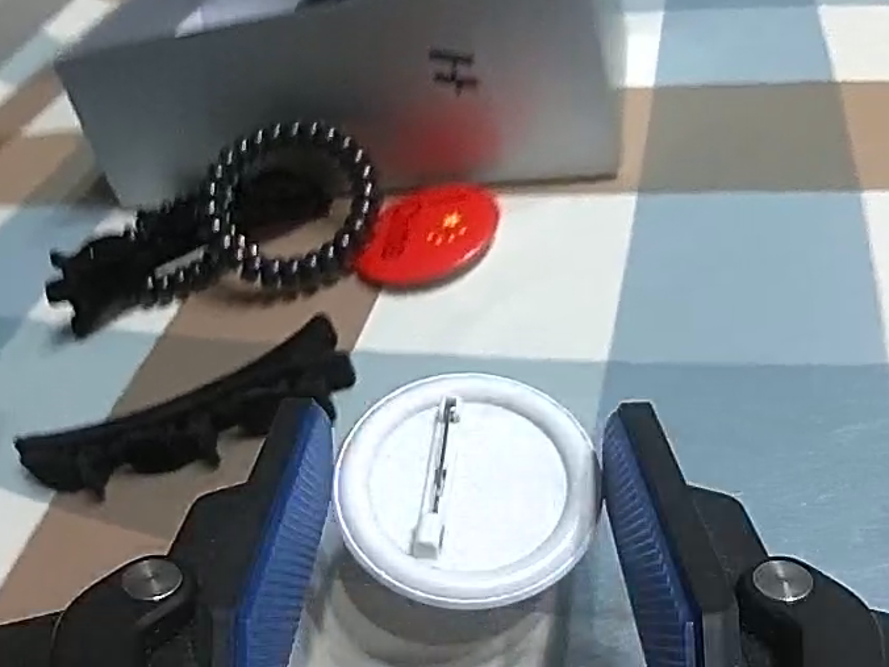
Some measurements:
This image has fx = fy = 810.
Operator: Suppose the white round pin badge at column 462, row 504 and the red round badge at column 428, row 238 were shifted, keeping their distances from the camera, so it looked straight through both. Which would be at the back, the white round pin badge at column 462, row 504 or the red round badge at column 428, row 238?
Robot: the red round badge
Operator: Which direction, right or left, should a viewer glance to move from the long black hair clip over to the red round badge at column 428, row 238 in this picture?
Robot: right
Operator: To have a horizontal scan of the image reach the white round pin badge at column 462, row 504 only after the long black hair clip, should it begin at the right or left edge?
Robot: left
